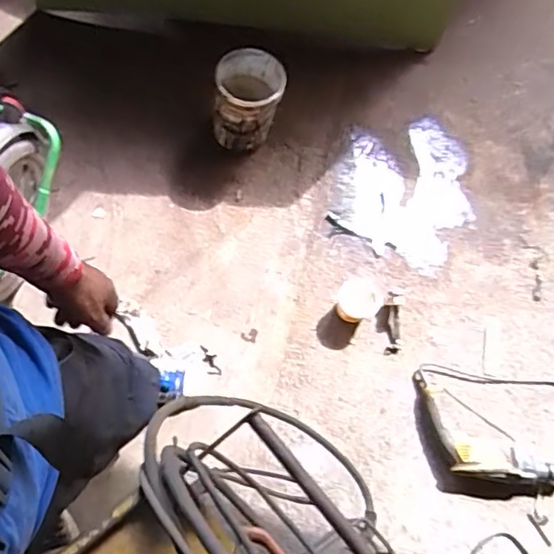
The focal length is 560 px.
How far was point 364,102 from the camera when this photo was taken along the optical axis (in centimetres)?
175.1

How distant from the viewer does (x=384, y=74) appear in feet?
6.327

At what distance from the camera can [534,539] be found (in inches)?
52.79

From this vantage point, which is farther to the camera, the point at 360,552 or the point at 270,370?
the point at 270,370

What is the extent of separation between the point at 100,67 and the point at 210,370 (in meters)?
0.986

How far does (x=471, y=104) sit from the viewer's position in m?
1.873

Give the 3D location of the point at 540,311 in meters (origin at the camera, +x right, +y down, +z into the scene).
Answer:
(0.666, 0.095, 1.586)

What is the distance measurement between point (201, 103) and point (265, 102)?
17.4 centimetres

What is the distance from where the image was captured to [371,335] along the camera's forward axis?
1.473 m

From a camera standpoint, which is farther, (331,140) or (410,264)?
(331,140)

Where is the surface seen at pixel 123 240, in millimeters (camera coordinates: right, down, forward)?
(-418, -99, 1481)

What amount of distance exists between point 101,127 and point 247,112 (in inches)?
17.09

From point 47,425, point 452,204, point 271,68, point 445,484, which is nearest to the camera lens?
point 47,425

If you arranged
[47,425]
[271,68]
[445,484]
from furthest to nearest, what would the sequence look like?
[271,68], [445,484], [47,425]

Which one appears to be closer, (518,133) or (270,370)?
(270,370)

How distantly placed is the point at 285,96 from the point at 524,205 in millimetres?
730

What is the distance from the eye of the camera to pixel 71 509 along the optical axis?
1172 mm

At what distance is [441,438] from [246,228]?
0.711 m

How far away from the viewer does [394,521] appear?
51.63 inches

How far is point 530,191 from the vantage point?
173.3 cm

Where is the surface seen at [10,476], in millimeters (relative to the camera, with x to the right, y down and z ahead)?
(-172, 128, 333)

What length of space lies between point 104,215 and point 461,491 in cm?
112.7

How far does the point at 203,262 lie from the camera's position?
1.482m
